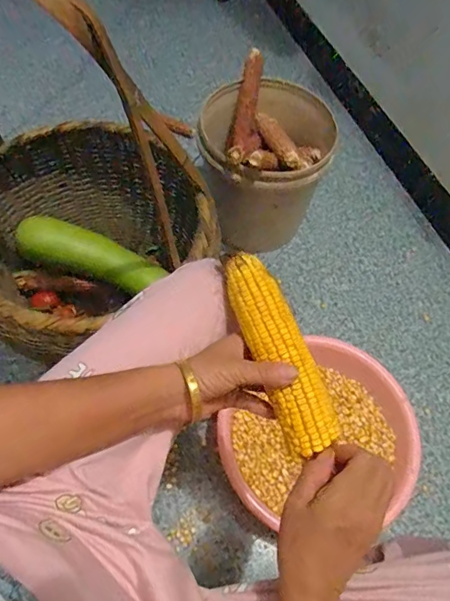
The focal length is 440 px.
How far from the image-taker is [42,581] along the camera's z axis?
0.274 m

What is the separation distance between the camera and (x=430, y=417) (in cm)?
82.4

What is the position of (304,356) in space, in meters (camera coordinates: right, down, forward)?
(0.070, 0.049, 0.390)

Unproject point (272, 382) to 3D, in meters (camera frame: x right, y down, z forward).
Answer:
(0.040, 0.069, 0.376)

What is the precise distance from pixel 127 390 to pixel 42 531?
0.369ft

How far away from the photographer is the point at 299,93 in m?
0.864

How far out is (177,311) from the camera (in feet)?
1.393

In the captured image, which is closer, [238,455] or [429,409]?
[238,455]

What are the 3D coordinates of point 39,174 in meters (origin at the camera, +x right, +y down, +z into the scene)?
(-0.326, -0.222, 0.780)

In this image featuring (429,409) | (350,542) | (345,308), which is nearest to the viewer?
(350,542)

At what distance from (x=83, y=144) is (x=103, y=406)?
557mm

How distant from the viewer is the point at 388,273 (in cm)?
96.6

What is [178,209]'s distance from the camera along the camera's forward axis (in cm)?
87.6

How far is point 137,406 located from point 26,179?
579mm

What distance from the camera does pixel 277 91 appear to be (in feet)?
2.835

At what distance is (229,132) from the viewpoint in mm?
914

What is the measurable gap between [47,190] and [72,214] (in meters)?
0.070

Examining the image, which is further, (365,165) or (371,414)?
(365,165)

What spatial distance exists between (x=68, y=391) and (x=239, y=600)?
0.227 meters

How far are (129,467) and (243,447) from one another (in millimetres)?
351

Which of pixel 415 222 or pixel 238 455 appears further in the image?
pixel 415 222

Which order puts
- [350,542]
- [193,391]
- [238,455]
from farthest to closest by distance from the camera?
[238,455]
[193,391]
[350,542]

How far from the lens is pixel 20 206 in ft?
2.675
